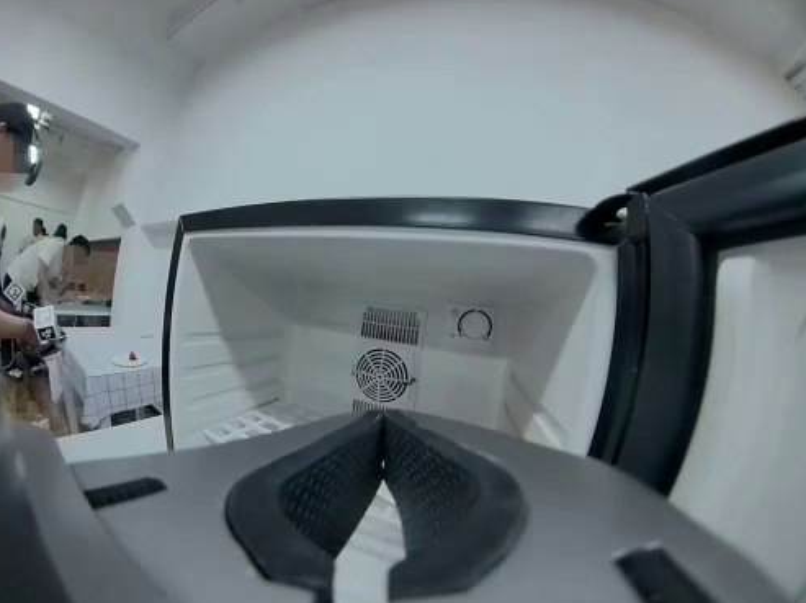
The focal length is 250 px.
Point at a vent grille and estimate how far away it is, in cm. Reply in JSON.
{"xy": [381, 324], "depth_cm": 37.3}
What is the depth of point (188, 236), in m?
0.230
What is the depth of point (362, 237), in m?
0.163
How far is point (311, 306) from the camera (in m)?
0.413
